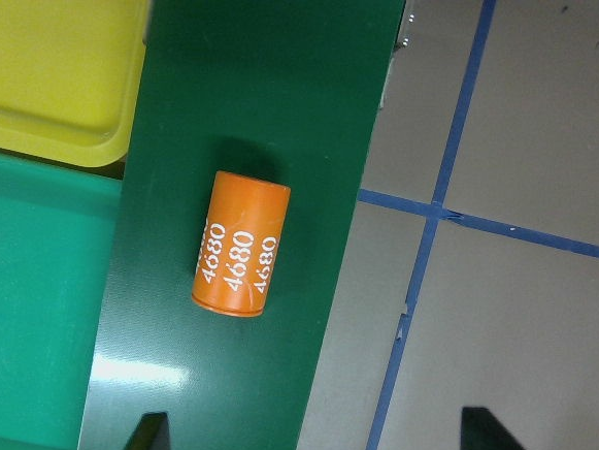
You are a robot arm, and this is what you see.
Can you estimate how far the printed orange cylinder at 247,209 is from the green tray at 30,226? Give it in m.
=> 0.201m
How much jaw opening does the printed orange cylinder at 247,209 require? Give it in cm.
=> 4.4cm
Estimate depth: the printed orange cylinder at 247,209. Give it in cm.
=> 26.9cm
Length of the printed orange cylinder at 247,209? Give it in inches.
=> 3.2in
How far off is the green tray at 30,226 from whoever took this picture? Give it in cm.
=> 37.0cm
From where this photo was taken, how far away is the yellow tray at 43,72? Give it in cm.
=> 35.5cm
